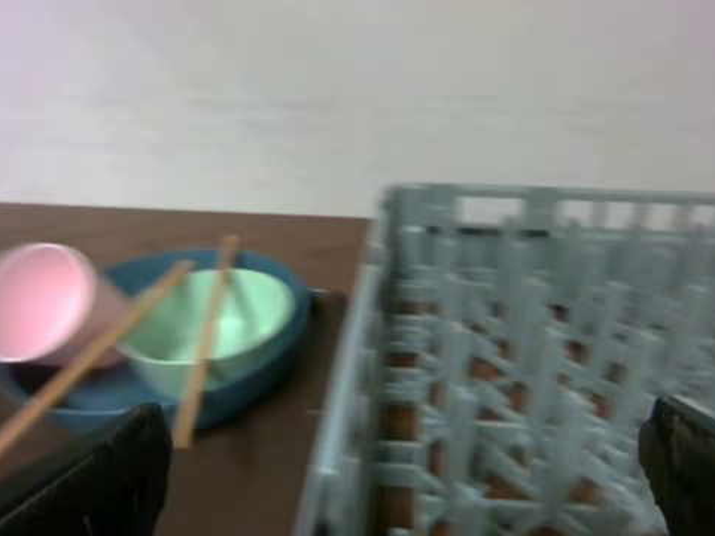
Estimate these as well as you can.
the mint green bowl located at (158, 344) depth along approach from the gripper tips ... 23 cm
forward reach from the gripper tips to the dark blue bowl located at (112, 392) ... 20 cm
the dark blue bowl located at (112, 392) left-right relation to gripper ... left
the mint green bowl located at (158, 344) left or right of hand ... left
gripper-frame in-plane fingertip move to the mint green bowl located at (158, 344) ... 18 cm left, 13 cm down
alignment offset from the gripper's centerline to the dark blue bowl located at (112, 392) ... 21 cm left, 16 cm down
